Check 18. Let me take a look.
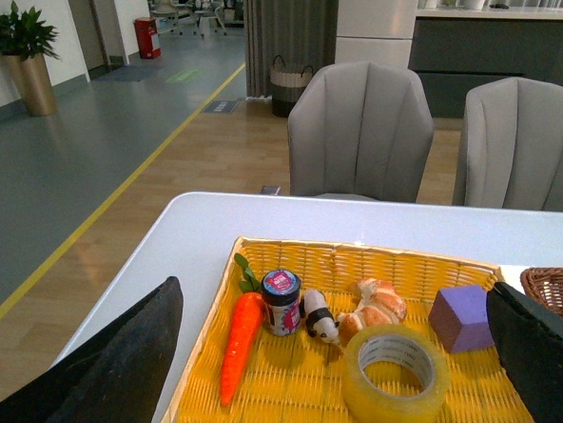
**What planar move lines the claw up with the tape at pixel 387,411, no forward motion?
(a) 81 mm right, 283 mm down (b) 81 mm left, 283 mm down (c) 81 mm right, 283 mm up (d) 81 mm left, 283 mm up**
a

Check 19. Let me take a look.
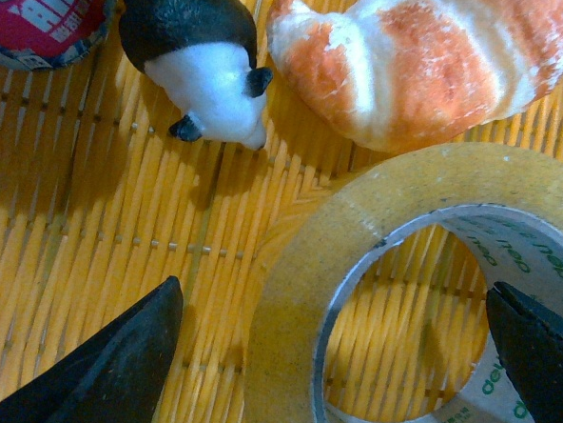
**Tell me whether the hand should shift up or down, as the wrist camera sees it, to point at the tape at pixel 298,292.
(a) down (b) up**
b

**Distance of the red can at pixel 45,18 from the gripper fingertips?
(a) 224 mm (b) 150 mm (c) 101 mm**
c

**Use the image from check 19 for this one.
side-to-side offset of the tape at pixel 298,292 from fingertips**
8 mm left

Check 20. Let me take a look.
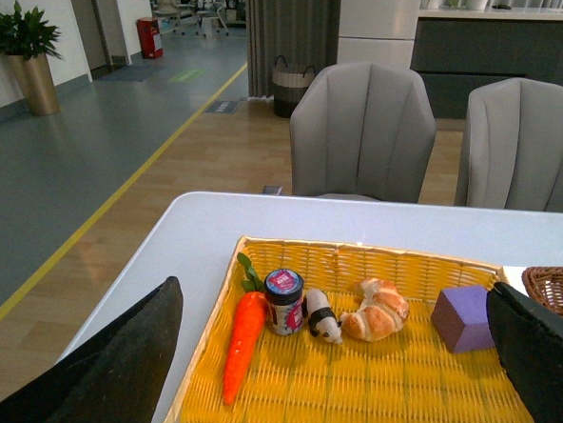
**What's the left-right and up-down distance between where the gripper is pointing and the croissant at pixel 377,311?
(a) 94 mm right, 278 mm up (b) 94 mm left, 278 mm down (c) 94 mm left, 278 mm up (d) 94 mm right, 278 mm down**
d

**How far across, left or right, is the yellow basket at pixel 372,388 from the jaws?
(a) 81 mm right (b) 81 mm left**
a

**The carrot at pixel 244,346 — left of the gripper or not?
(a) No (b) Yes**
b

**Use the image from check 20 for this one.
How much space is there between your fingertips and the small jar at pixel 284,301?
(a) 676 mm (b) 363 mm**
b

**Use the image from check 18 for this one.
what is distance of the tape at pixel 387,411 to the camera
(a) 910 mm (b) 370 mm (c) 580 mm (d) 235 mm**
b

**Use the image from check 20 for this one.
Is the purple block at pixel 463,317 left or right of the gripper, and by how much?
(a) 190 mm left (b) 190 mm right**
b

